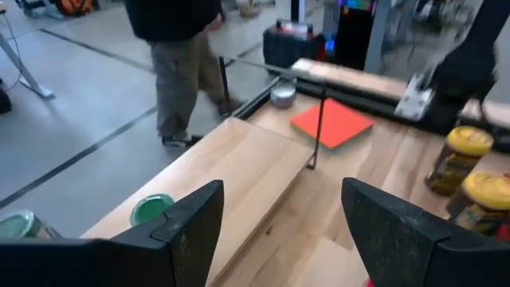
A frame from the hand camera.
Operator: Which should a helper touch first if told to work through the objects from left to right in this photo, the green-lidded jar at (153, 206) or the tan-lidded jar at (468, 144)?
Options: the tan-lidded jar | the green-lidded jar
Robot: the green-lidded jar
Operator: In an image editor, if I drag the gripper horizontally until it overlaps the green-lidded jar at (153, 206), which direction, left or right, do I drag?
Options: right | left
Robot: left
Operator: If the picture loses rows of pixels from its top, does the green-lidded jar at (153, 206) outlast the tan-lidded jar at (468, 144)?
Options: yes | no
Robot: yes
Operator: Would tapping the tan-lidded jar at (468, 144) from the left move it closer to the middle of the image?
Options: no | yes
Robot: no
